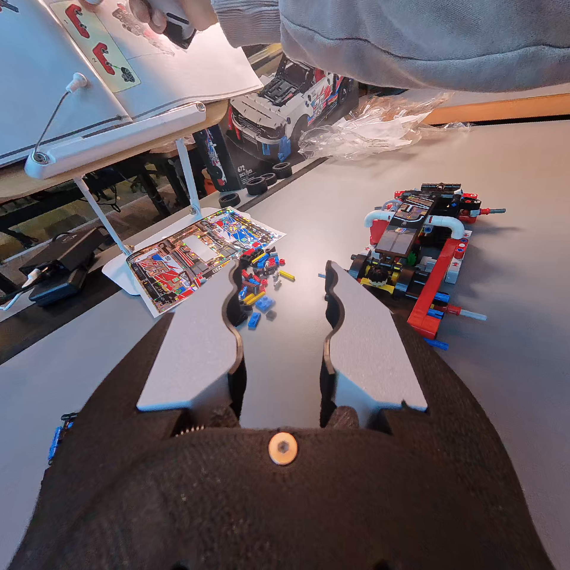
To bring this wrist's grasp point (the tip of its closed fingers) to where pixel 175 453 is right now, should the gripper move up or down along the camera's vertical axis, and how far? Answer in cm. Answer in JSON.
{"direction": "down", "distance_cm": 4.9}

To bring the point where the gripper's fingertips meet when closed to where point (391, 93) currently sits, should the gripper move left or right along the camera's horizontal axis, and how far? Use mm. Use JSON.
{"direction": "right", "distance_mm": 374}

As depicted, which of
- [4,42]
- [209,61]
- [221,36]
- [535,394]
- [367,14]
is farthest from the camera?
[221,36]

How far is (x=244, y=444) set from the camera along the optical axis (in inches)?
1.99

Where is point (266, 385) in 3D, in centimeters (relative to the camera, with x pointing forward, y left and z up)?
(18.6, 1.5, -7.8)

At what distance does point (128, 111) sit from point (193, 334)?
1.047ft

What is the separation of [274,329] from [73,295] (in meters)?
0.333

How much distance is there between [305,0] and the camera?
0.653 ft

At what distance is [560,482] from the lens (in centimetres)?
11.5

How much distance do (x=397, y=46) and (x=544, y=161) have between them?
34.2 cm

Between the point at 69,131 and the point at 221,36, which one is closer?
the point at 69,131

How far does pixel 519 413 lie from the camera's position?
0.454ft

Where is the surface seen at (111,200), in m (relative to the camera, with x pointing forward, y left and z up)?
(3.487, 2.534, 1.231)

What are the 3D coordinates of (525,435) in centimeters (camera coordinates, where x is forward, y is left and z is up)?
(13.1, -13.1, -8.2)

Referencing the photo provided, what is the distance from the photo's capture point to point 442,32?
0.139 m

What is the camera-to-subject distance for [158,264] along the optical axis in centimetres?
35.0

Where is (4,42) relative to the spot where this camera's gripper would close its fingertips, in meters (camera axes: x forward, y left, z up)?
(0.057, 0.246, 0.198)

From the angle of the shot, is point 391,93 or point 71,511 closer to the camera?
point 71,511

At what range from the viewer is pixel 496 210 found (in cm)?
26.6

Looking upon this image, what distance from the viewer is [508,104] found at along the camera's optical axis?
45.6cm

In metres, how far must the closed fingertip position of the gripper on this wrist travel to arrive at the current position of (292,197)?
0.329

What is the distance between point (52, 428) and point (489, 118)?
814 millimetres

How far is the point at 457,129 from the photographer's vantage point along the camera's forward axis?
507 mm

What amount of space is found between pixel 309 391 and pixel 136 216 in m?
3.283

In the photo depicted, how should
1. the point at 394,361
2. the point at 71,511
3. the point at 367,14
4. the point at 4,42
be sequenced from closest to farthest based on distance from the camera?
the point at 71,511, the point at 394,361, the point at 367,14, the point at 4,42

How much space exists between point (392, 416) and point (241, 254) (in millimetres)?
300

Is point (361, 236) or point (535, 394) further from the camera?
point (361, 236)
